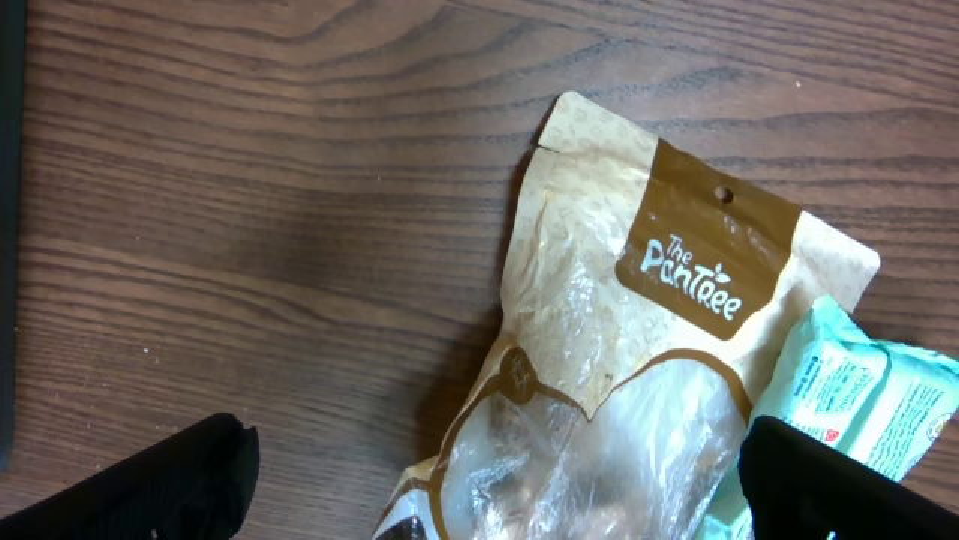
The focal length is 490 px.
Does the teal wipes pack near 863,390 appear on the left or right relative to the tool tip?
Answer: right
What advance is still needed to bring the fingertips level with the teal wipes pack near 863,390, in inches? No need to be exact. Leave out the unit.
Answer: 3
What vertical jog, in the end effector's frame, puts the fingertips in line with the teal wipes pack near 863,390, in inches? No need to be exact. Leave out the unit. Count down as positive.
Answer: 2
